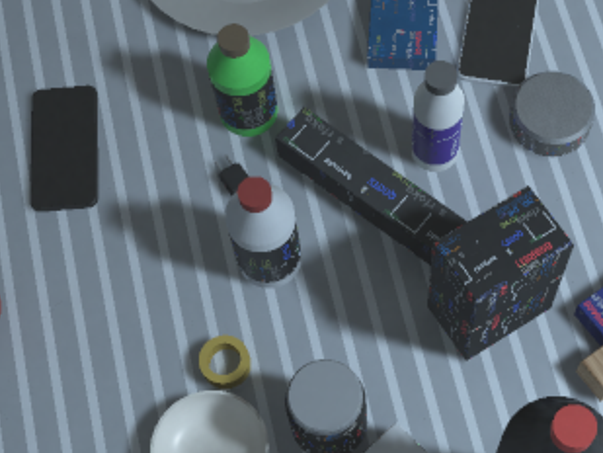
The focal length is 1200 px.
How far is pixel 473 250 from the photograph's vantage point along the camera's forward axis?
1022 mm

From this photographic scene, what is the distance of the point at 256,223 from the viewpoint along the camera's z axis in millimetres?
1081

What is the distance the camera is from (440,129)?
115.1cm

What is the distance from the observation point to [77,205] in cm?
123.4

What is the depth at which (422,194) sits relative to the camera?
1177 mm

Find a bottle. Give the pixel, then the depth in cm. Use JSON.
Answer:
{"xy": [438, 118], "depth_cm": 113.4}

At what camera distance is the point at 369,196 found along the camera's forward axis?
1180 millimetres

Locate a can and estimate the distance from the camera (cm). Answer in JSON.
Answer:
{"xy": [551, 114], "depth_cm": 121.1}

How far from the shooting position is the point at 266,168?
4.086 feet
